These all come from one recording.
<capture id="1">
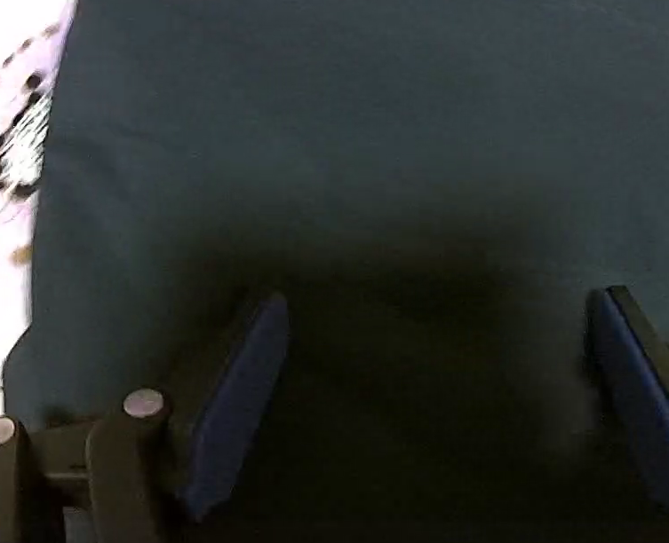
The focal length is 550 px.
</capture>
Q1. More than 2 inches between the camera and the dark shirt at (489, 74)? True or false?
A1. True

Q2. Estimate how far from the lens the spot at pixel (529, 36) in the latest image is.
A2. 5 inches

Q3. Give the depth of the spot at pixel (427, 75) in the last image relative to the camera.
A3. 5 inches

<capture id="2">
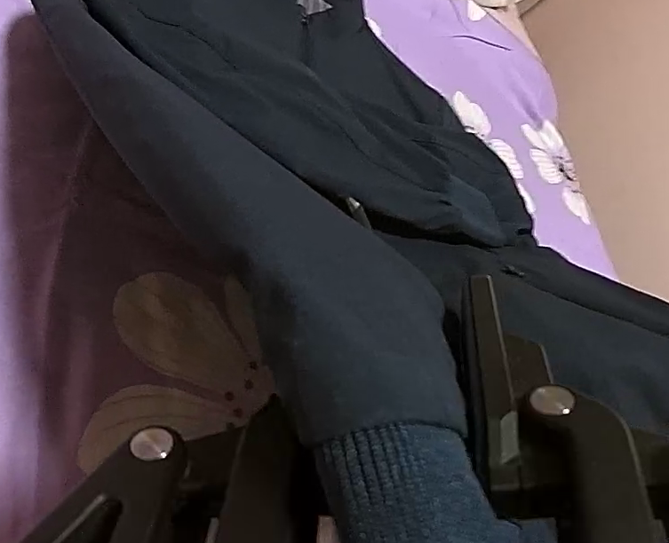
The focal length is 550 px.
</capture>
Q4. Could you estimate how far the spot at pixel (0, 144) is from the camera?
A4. 10 inches

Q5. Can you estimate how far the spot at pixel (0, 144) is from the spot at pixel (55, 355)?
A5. 5 inches

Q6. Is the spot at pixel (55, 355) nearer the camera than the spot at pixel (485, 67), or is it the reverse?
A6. The spot at pixel (55, 355)

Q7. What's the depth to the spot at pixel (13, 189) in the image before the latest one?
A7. 6 inches

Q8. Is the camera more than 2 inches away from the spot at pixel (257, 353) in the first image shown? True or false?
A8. True

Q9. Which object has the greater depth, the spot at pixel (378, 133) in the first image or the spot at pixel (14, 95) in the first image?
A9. The spot at pixel (14, 95) in the first image

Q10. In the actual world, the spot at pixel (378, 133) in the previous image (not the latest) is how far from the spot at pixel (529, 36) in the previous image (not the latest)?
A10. 2 inches

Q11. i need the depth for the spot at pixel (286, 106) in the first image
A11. 5 inches

